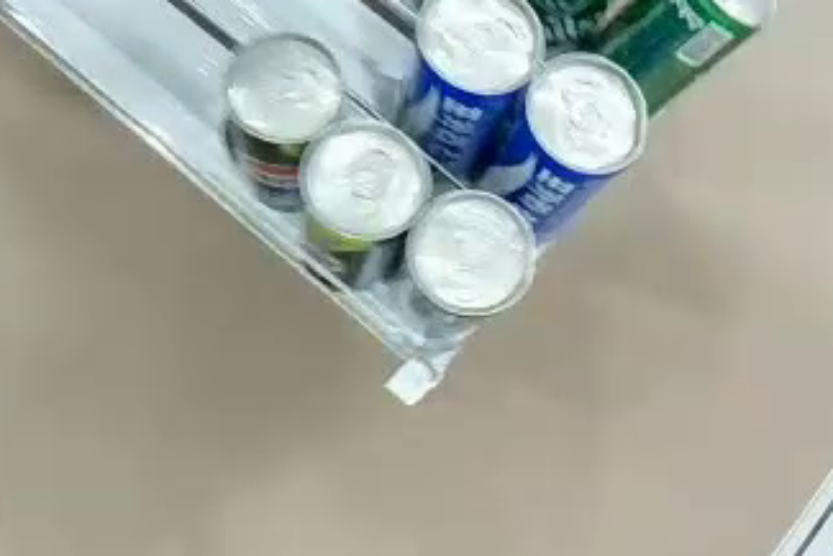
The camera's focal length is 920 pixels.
To slide the blue can at (x=480, y=37) horizontally in the image until it touches the dark can at (x=285, y=88), which way does the blue can at (x=480, y=37) move, right or left?

Left.

After turning the image a quarter turn counterclockwise, would the dark can at (x=285, y=88) sit below or above the blue can at (x=480, y=37)?

Below.

